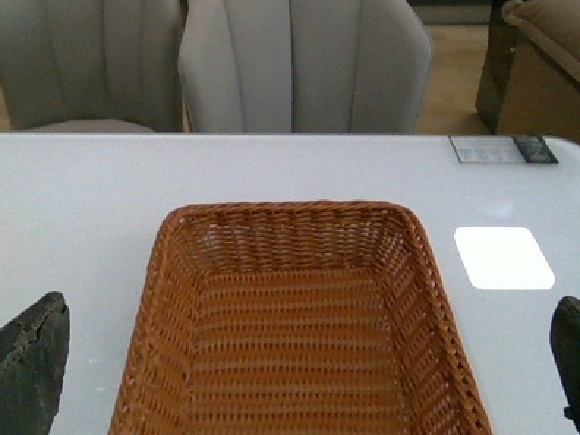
Input: what depth is the brown wicker basket @ (299, 380) at
Report lengths in metres. Round it.
Output: about 0.48 meters
Input: does the surface at (177, 295) sit further than 0.8 meters away from the lens
(Y/N)
Output: N
Input: What's the distance to the surface at (514, 238) from the camera position? Report lengths in metres. Round it.
Output: about 0.66 meters
Input: depth from camera for the surface at (204, 125)
Report lengths in metres. Round it.
Output: about 1.05 meters
Input: Estimate how far the brown wicker basket @ (299, 380) lies from the surface at (204, 125) in the physical scene. Report lengths in metres. Round it.
Output: about 0.67 meters
Input: Looking at this photo, what's the depth of the surface at (535, 224)? Report lengths in metres. Round it.
Output: about 0.69 meters
Input: depth of the surface at (38, 207)
Report lengths in metres. Round it.
Output: about 0.68 meters
Input: How far from the camera would you say the surface at (138, 185) is? Report lengths in metres. Round it.
Output: about 0.72 meters
